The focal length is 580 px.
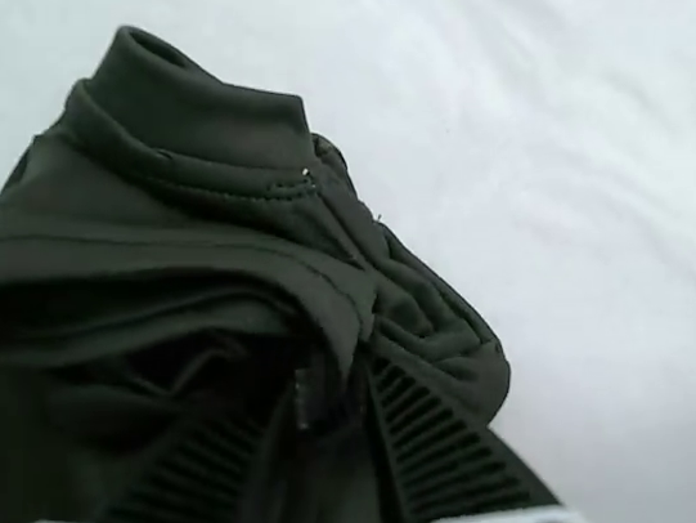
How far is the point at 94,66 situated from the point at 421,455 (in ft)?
0.465

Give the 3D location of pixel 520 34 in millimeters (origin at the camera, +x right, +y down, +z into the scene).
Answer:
(48, -63, 163)

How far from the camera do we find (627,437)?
0.532ft

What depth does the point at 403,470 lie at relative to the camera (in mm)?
90

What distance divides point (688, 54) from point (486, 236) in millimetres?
74

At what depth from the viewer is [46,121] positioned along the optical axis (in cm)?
16.9

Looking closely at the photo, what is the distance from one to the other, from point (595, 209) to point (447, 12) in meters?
0.069

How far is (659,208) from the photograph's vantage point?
161mm

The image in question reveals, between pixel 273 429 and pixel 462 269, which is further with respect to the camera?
pixel 462 269

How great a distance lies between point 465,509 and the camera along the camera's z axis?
0.269 ft

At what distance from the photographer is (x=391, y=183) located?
0.540 ft

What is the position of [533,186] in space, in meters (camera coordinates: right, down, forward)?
(0.052, -0.021, 0.163)

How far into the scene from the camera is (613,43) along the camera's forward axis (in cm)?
16.1

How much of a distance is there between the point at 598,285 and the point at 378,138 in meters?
0.074

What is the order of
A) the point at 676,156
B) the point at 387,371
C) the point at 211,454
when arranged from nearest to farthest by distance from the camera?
the point at 211,454 → the point at 387,371 → the point at 676,156

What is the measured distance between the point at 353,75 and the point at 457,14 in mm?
33

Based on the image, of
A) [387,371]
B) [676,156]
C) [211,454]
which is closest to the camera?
[211,454]

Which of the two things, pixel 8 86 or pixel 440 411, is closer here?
pixel 440 411

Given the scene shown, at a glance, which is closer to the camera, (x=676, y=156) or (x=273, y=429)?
(x=273, y=429)

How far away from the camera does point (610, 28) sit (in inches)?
6.34

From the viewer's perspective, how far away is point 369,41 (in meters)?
0.166

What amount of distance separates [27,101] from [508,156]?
0.452ft

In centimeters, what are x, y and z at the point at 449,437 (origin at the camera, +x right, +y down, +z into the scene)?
(1.7, 2.9, 9.6)
